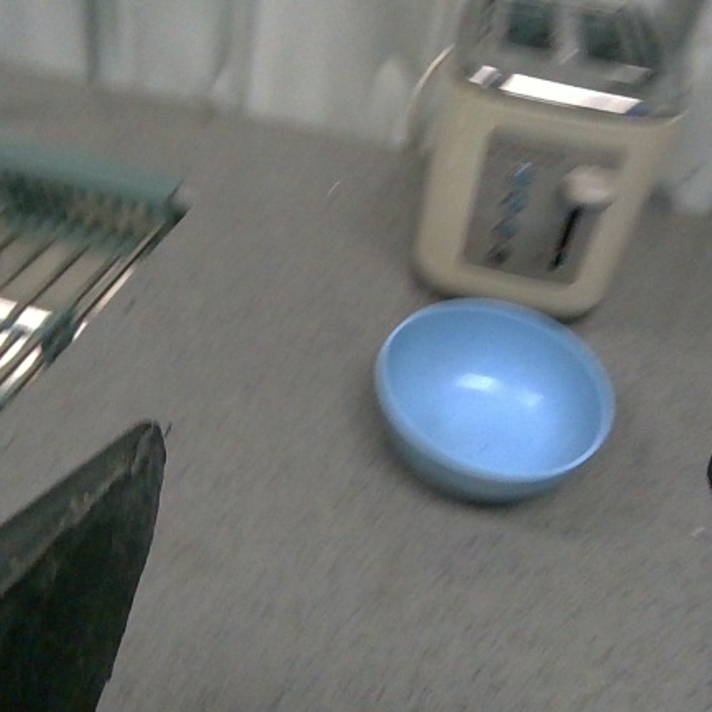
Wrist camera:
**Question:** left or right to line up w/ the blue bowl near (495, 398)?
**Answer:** right

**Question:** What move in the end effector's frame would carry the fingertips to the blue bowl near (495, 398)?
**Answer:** right by 7.4 centimetres, down by 19.3 centimetres and forward by 27.6 centimetres

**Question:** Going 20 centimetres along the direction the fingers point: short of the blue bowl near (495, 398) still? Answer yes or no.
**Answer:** yes

